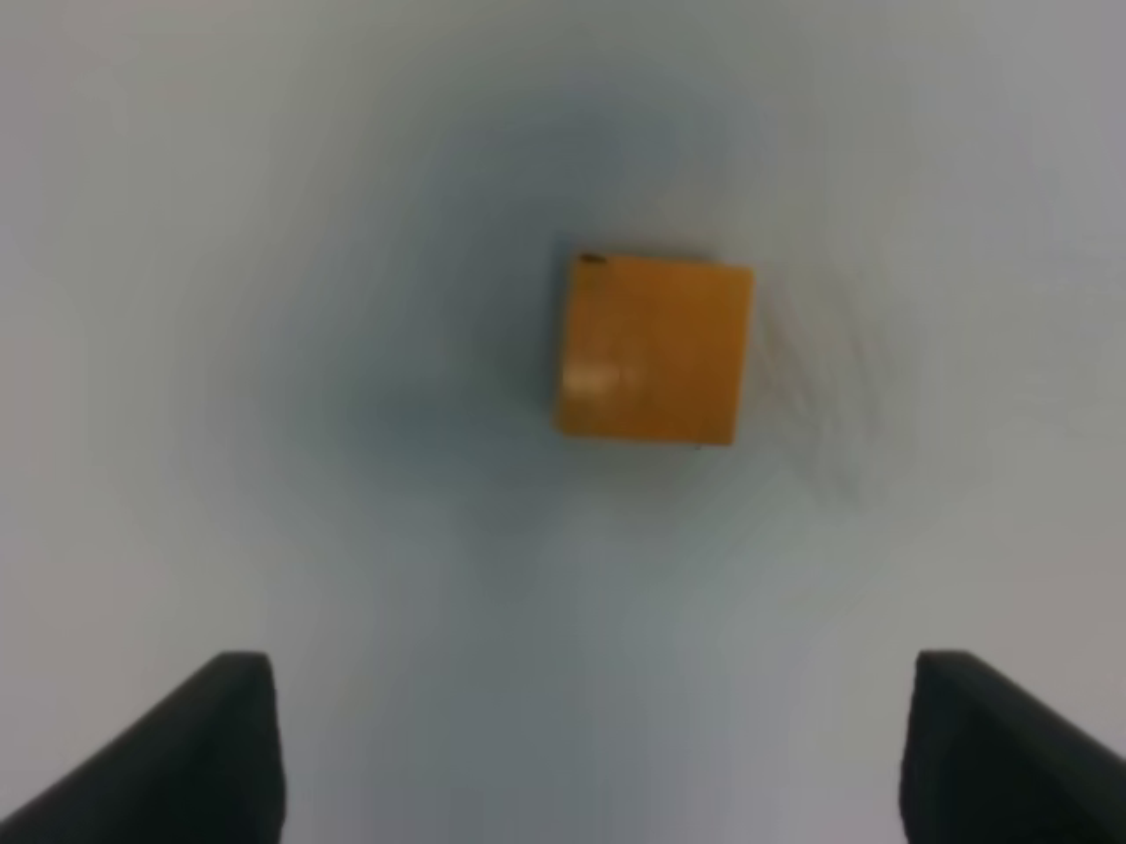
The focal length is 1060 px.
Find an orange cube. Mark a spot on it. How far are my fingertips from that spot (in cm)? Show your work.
Where the fingertips would meet: pixel (602, 688), depth: about 12.4 cm
Orange cube: pixel (655, 334), depth: about 24.8 cm
Forward = object depth - fingertip depth = 24.8 - 12.4 = 12.4 cm
Right of the fingertips: about 1.6 cm
Down from the fingertips: about -5.2 cm
Distance = sqrt(forward^2 + right^2 + down^2) = sqrt(12.4^2 + 1.6^2 + (-5.2)^2) = 13.5 cm
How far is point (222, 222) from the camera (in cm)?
28.9
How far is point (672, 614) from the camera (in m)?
0.311
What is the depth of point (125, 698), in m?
0.308
